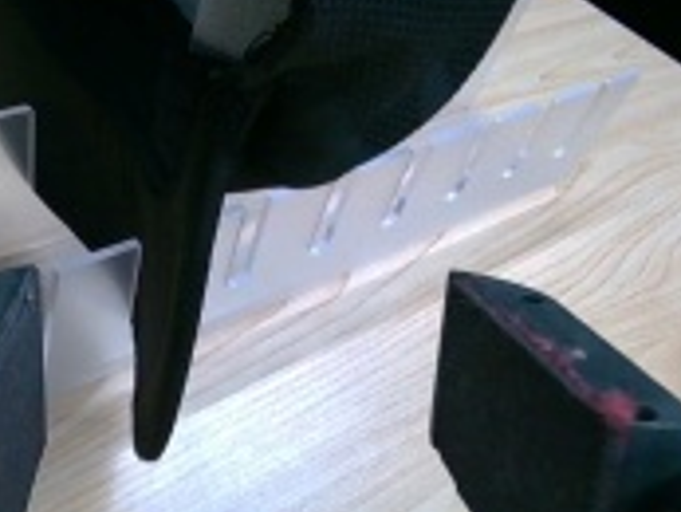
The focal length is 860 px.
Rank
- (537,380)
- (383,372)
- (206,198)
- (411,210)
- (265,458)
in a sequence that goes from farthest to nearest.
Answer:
1. (411,210)
2. (383,372)
3. (265,458)
4. (206,198)
5. (537,380)

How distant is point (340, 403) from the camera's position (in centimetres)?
30.7

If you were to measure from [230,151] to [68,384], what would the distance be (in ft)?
0.531

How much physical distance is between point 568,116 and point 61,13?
24.3cm

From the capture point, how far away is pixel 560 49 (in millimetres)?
569

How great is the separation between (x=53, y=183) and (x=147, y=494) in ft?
0.343

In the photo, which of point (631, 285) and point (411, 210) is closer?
point (411, 210)

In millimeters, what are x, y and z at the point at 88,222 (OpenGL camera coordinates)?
(-80, 11, -263)

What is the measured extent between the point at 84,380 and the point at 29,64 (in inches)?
4.02

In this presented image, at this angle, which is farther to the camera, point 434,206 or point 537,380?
point 434,206

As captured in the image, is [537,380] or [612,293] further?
[612,293]

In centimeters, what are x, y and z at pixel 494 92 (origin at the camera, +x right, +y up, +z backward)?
(8.1, 9.0, -50.6)

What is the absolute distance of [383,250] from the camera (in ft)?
1.186

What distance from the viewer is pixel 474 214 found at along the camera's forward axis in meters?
0.404

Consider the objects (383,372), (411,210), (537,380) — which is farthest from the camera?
(411,210)

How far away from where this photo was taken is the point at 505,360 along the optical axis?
0.308 ft

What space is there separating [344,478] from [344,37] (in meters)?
0.203

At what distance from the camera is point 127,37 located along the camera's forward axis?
215 mm

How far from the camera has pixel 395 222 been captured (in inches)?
13.73

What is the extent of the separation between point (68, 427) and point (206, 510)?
0.166 ft

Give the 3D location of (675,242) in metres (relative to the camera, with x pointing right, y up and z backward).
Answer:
(0.156, 0.006, -0.451)

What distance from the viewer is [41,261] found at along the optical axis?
302 mm

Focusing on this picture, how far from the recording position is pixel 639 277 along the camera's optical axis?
421 millimetres
